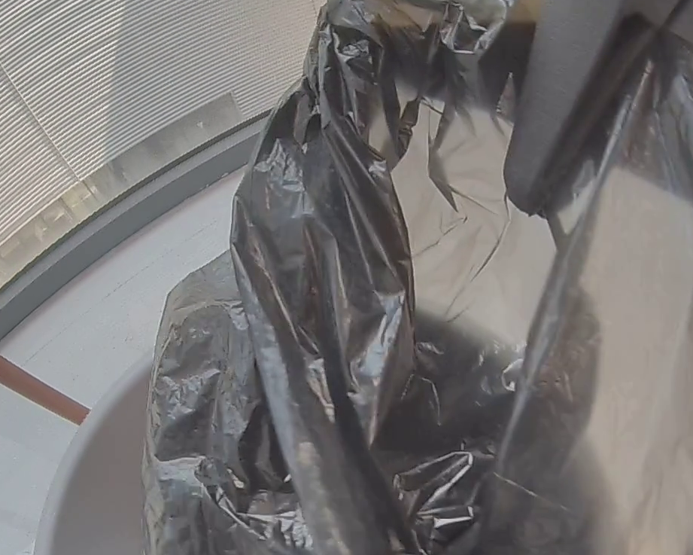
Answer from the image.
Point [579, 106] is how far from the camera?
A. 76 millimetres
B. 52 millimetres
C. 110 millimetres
A. 76 millimetres
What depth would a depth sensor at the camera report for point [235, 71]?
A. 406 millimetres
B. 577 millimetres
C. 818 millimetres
C. 818 millimetres
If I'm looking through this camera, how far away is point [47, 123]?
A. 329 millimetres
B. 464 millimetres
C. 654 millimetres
C. 654 millimetres
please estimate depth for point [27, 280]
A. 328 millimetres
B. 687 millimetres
B. 687 millimetres
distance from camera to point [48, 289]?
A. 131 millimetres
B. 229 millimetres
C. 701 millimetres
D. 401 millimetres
C. 701 millimetres
